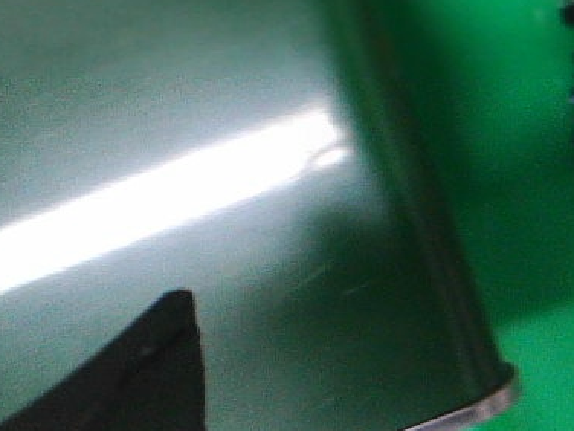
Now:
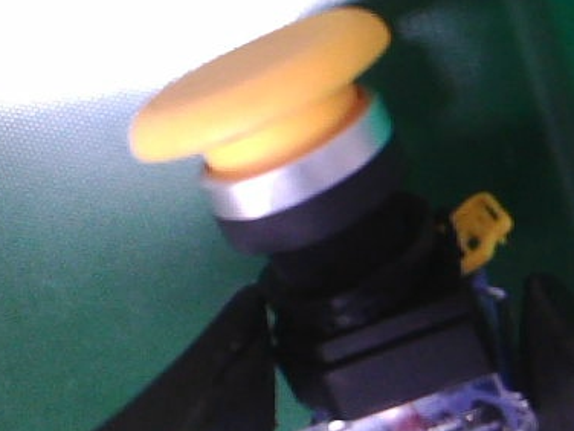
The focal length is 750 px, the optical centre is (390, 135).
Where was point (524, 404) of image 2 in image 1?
on the gripper
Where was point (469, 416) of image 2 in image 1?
on the gripper
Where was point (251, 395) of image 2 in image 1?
on the gripper
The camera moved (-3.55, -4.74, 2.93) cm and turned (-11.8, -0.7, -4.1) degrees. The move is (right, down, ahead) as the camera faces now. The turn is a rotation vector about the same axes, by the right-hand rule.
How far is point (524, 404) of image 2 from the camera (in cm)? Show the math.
In image 1: it moves with the camera, so can't triangulate
Depth by eye: about 7.9 cm
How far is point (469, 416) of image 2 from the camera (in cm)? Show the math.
In image 1: it moves with the camera, so can't triangulate
Depth by eye: about 9.1 cm
